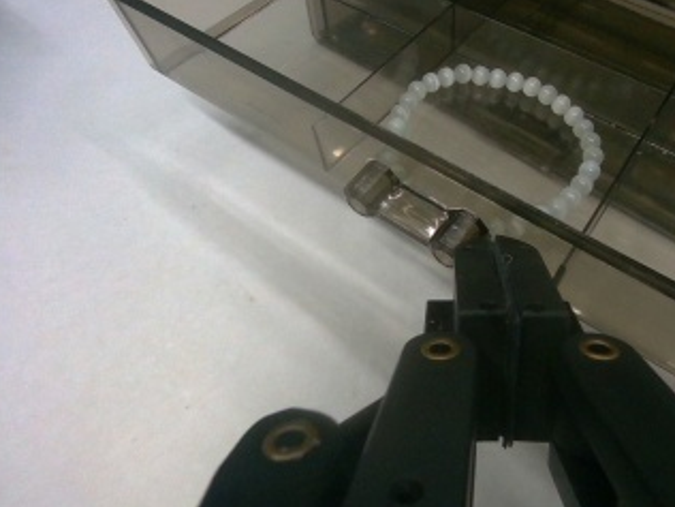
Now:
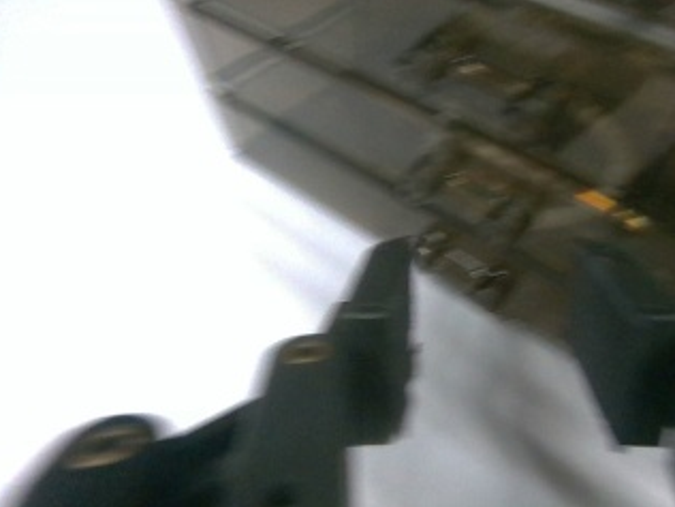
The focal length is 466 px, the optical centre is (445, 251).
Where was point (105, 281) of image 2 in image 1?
[217, 128]
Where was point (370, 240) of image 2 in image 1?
hidden
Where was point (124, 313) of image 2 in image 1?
[237, 153]
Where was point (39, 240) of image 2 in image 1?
[155, 94]
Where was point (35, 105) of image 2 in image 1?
out of view
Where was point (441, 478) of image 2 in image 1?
hidden
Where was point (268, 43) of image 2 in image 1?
out of view
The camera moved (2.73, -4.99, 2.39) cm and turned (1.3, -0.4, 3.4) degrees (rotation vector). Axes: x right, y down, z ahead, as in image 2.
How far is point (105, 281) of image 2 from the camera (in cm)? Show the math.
Match in image 1: (217, 128)
Lens distortion: small
Without the rotation = (217, 128) rotated by (-1.3, 0.4, -3.4) degrees = (216, 153)
Parallax in y = 153 - 281 = -128 px
Pixels from centre = 153 - 251 = -98 px
Depth = (focal length · move down - pixels from centre · move ahead) / parallax = (466 · (-4.99) - (-98) · 2.39) / (-128) = (-2325.34 - (-234.22)) / (-128) = -2091.12 / (-128) = 16.3 cm
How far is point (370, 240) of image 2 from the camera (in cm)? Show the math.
Match in image 1: hidden, so can't triangulate
Depth by eye ≈ 17.5 cm
